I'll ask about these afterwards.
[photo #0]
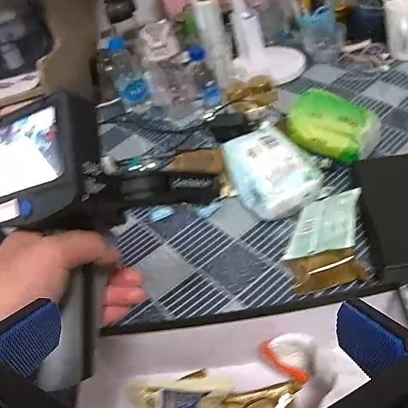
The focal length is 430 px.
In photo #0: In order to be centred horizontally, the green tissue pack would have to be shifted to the left.
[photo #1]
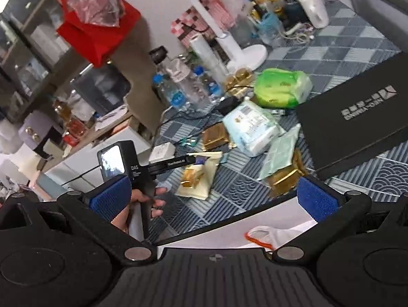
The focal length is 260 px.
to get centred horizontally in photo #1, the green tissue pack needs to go left.
